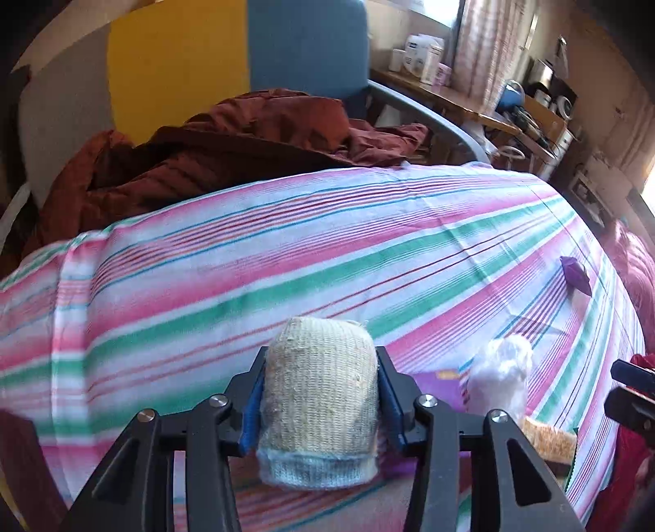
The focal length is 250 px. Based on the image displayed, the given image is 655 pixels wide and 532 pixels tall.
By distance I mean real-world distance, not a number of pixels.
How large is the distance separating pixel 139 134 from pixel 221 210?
570 mm

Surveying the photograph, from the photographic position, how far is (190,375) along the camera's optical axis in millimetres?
118

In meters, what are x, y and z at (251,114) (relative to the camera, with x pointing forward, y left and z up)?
(0.263, 0.092, 0.224)

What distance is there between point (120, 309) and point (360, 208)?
0.670 ft

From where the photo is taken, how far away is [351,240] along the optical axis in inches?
7.34

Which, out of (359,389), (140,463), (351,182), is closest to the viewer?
(140,463)

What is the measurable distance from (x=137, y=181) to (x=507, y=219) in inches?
17.65

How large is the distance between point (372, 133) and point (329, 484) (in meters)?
0.426

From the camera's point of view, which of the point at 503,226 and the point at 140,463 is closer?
the point at 140,463

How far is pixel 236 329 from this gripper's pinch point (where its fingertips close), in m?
0.050

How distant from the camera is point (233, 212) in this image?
0.189 m

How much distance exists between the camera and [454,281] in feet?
0.584

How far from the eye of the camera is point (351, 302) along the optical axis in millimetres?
156

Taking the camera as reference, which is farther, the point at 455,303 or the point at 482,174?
the point at 482,174

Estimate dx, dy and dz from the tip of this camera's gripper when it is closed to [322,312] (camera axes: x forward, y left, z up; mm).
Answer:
(20, -1, 19)

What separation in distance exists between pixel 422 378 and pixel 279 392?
0.069 m

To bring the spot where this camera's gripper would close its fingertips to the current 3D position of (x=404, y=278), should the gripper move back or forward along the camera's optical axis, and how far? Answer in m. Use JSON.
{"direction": "forward", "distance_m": 0.042}

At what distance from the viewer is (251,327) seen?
139mm

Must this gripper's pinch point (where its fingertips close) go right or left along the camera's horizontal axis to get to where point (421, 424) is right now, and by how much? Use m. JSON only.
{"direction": "right", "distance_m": 0.033}

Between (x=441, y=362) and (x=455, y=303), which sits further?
(x=455, y=303)

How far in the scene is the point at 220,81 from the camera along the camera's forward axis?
441mm

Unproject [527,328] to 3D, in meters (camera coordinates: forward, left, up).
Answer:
(0.162, -0.178, -0.037)

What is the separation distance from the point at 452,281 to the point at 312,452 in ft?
0.528

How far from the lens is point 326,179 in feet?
0.745

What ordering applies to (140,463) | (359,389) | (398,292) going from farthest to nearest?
(398,292) → (359,389) → (140,463)

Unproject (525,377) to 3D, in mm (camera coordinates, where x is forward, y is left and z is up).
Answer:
(97, -111, -50)

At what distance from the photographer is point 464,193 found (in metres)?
0.255
